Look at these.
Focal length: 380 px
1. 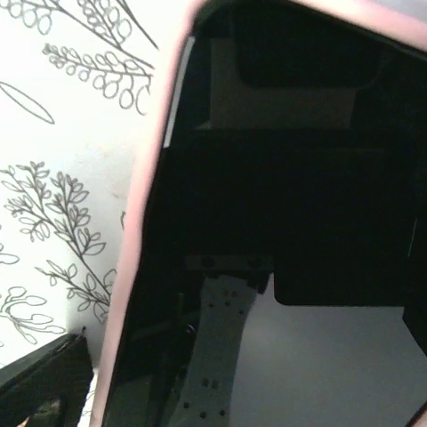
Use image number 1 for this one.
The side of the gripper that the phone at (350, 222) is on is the right.
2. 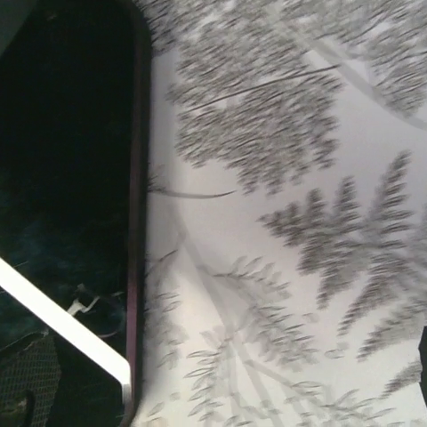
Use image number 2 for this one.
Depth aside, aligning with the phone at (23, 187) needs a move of 75 mm left and 25 mm up.
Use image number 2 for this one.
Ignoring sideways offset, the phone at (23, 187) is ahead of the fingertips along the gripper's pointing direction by 48 mm.
